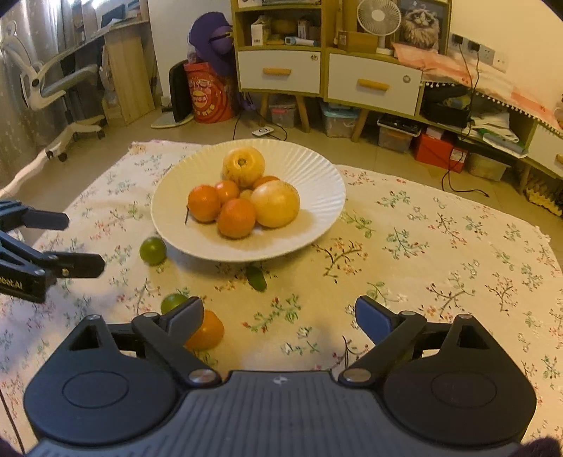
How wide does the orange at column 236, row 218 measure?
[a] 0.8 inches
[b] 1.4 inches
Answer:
[b]
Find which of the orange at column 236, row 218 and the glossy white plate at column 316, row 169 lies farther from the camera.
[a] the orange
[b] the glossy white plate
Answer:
[b]
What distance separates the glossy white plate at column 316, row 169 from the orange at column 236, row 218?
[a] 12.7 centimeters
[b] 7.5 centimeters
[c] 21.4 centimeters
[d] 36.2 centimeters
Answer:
[a]
